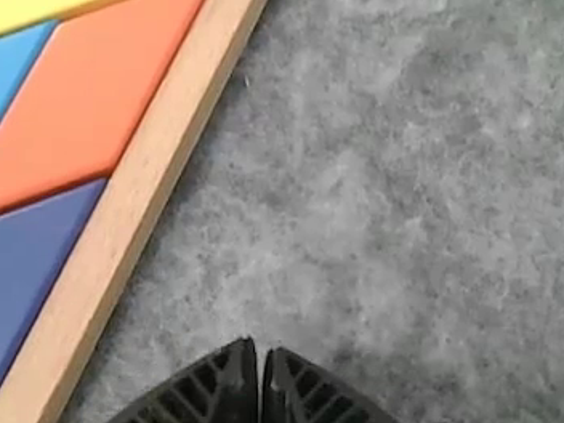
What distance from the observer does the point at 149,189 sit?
0.476 feet

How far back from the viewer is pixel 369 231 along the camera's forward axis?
0.491ft

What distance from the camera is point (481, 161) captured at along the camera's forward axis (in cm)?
15.3

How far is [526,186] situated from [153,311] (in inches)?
3.22

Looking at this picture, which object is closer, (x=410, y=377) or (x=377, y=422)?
(x=377, y=422)

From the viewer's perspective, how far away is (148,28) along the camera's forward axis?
156 millimetres

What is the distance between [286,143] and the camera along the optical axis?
0.156m

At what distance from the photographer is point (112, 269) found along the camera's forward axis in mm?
141

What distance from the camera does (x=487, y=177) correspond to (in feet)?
0.498

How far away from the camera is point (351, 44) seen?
16.2 centimetres

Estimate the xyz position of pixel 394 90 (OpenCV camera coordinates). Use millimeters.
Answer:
(25, -26, 158)

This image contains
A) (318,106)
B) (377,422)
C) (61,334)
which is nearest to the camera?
(377,422)

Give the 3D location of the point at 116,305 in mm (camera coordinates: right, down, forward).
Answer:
(-33, 19, 146)

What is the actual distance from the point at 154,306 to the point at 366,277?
0.143 ft

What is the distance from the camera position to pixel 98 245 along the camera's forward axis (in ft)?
0.467

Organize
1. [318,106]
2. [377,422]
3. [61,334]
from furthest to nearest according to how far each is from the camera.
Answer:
[318,106] > [61,334] > [377,422]

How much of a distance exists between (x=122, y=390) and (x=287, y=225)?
47 millimetres

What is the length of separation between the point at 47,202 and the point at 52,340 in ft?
0.089

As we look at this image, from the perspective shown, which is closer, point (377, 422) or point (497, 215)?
point (377, 422)

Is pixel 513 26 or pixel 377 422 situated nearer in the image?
pixel 377 422

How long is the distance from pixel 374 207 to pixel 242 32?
0.154 ft

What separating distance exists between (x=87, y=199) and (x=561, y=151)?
0.099 meters

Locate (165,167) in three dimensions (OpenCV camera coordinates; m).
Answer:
(-0.023, -0.009, 0.146)
